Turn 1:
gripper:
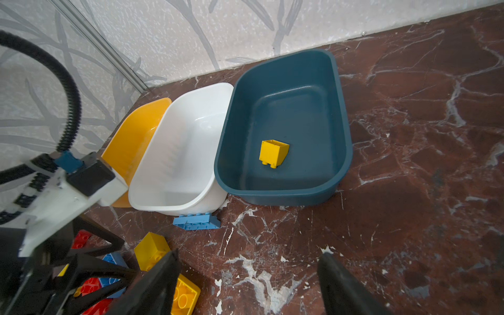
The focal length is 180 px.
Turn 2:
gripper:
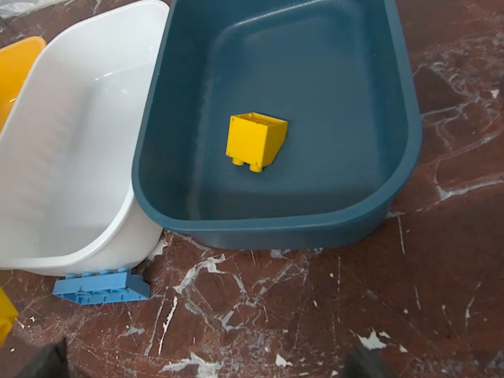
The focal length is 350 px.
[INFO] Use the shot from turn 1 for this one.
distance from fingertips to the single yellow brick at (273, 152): 0.18 meters
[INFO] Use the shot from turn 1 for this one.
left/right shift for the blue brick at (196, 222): left: 0.07 meters
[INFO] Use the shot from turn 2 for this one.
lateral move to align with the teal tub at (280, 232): right: 0.04 meters
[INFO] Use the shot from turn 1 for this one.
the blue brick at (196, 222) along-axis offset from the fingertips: 0.12 meters
